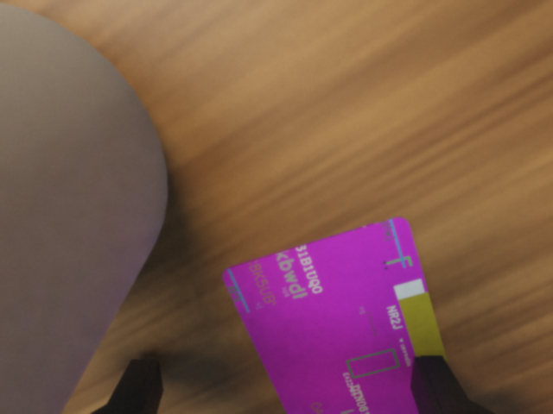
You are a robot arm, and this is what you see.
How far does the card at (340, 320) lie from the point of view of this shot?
14.1 centimetres.
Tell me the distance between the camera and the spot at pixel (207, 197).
12.7 centimetres.
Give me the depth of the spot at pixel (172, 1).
10.7 centimetres.
